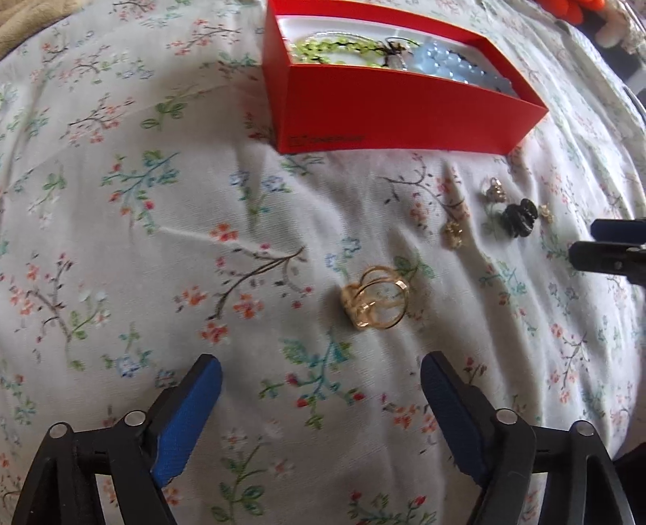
Of the spot at (243, 93) and the spot at (311, 349), the more remote from the camera is the spot at (243, 93).
In this image, the spot at (211, 102) is behind the spot at (101, 176) by roughly 21 mm.
The spot at (266, 162) has a depth from the camera of 139 mm.
The spot at (558, 408) is at a depth of 131 mm.
From the lens, the spot at (537, 355) is about 137 mm away.
The distance separating the spot at (243, 93) and the spot at (558, 408) is roughly 284 mm.
